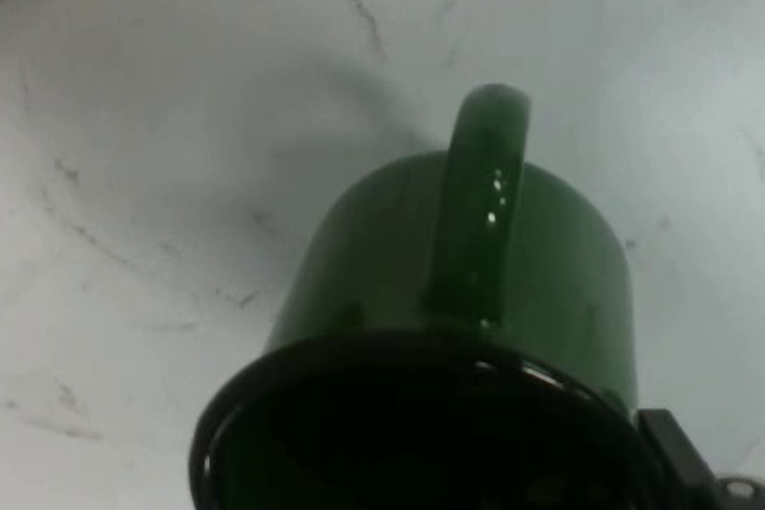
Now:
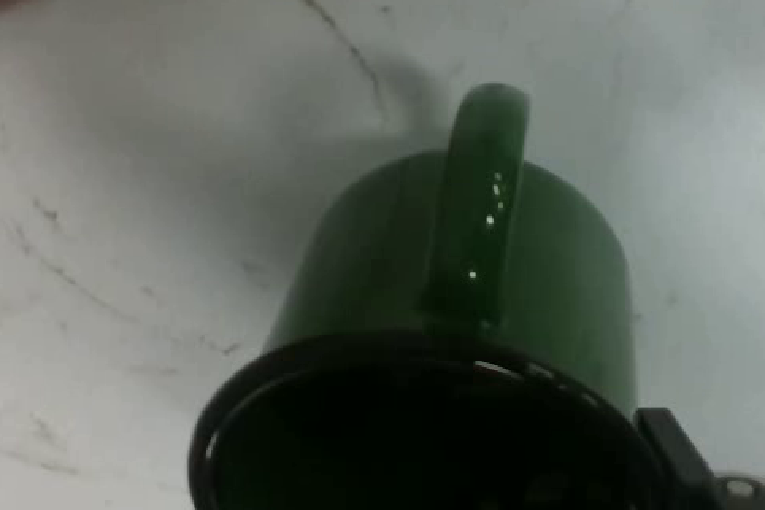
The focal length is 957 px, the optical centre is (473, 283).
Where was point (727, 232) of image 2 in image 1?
[712, 153]
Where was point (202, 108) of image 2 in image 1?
[211, 60]
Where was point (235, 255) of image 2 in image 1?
[247, 204]
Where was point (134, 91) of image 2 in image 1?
[147, 47]
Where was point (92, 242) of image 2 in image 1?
[112, 200]
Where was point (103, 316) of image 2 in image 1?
[124, 275]
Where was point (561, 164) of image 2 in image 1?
[551, 95]
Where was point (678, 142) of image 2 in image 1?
[660, 66]
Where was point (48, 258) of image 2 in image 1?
[70, 218]
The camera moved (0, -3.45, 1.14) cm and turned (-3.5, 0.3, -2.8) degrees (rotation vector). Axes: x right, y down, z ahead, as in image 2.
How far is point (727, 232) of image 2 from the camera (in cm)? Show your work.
Match in image 1: (712, 153)
Lens distortion: small
Without the rotation = (712, 153) rotated by (3.5, -0.3, 2.8) degrees = (717, 105)
Parallax in y = 105 - 232 = -127 px
Pixels from centre = 105 - 283 = -178 px
Depth = (focal length * move down - pixels from centre * move ahead) / parallax = (957 * (-3.45) - (-178) * 1.14) / (-127) = (-3301.65 - (-202.92)) / (-127) = -3098.73 / (-127) = 24.4 cm
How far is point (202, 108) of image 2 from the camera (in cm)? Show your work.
Match in image 1: (211, 60)
Lens distortion: small
Without the rotation = (211, 60) rotated by (3.5, -0.3, 2.8) degrees = (214, -16)
Parallax in y = -16 - 108 = -124 px
Pixels from centre = -16 - 283 = -299 px
Depth = (focal length * move down - pixels from centre * move ahead) / parallax = (957 * (-3.45) - (-299) * 1.14) / (-124) = (-3301.65 - (-340.86)) / (-124) = -2960.79 / (-124) = 23.9 cm
